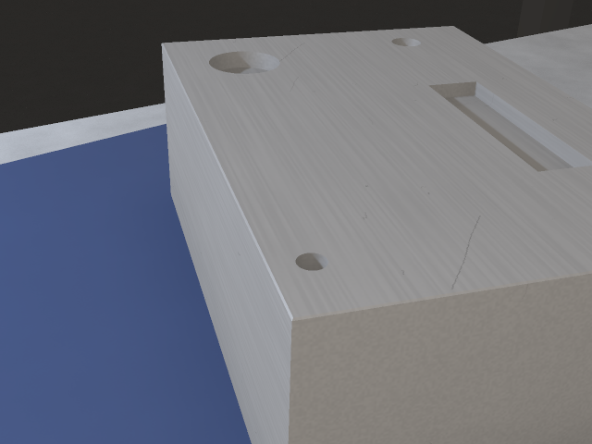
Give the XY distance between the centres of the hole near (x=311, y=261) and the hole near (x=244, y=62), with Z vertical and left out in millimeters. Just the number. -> 161
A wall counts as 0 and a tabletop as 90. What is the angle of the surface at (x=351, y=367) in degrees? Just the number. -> 0
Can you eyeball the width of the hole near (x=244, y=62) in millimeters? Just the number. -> 31
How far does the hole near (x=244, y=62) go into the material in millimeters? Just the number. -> 8
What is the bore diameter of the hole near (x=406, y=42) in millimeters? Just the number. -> 14
